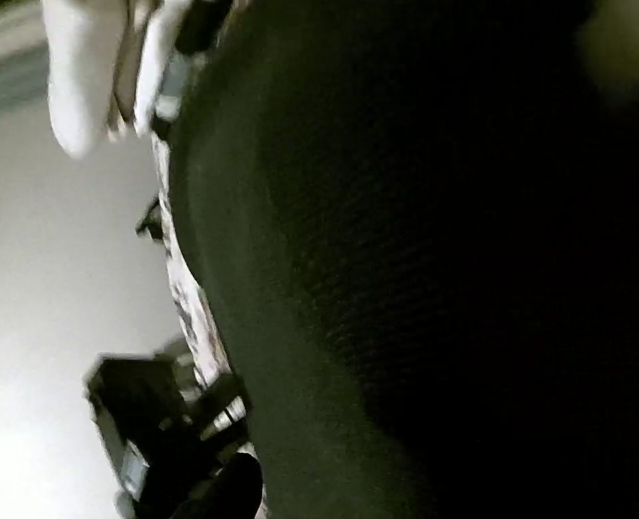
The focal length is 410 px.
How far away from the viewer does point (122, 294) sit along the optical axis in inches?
78.48

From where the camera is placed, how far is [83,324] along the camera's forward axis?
1.874m

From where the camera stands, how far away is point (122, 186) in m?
2.041

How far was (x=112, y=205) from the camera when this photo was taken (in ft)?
6.615

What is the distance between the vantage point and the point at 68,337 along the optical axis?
5.973 feet

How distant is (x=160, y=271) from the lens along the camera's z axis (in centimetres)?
209.4

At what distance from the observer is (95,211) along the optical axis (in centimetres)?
197.3

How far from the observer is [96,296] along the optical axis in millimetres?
1930
